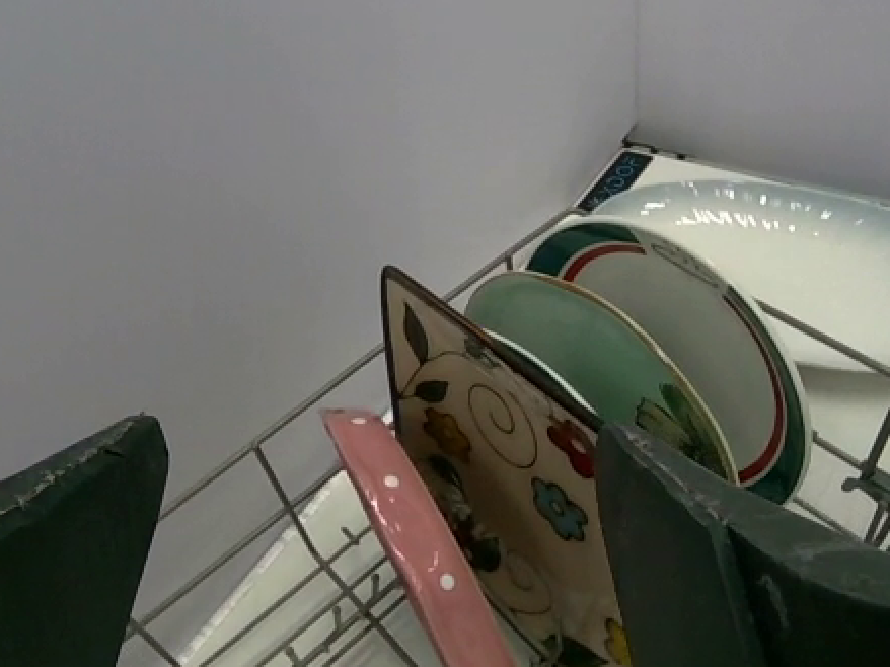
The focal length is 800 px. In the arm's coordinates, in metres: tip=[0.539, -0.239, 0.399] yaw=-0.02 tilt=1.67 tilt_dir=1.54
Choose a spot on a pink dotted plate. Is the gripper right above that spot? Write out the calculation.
Pink dotted plate: at (445, 593)
Going straight down, the gripper lands: below the image
Offset right in the image ≈ -0.013 m
Offset up in the image ≈ 0.060 m
Image right, in the arm's axes = (cos(yaw), sin(yaw)) = (cos(-0.02), sin(-0.02)) = (1.000, -0.020)
Image up, in the arm's axes = (-sin(yaw), cos(yaw)) = (0.020, 1.000)
Move = offset right · image right + offset up · image up = -0.013 · (1.000, -0.020) + 0.060 · (0.020, 1.000) = (-0.012, 0.060) m
Goal = tip + move = (0.539, -0.239) + (-0.012, 0.060) = (0.527, -0.179) m
Distance to move = √((-0.012)² + 0.060²) = 0.061 m
Lined up (within 0.02 m)? 0.061 ≥ 0.02, so no
